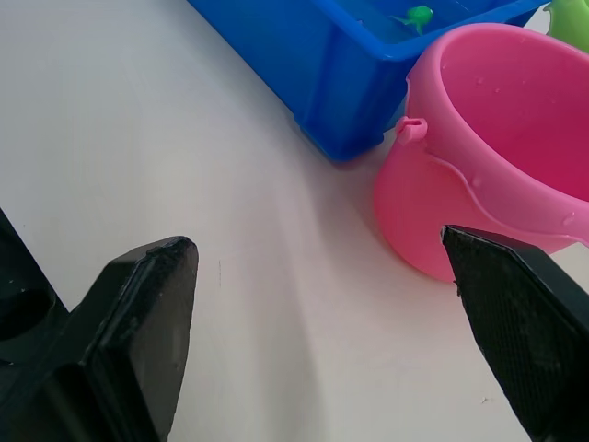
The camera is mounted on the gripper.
**Checking: how far is the spot at pixel (375, 142) from my camera right now? Measure in centimeters.**
23.6 centimeters

**please estimate depth for the spot at pixel (144, 141)
Measure in centimeters.**
21.5 centimeters

**Distance of the spot at pixel (528, 396) from the lens? Measure in centimeters.**
6.5 centimeters

